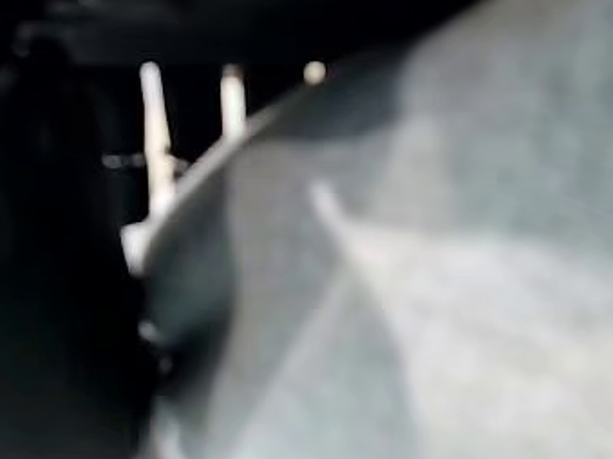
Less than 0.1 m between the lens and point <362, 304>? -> yep
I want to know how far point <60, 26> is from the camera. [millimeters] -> approx. 59 mm
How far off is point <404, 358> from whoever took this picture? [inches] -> approx. 2.5 in
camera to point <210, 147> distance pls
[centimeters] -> approx. 9.7 cm
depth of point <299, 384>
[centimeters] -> approx. 6.5 cm
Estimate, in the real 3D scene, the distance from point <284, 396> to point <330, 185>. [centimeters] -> approx. 2.6 cm
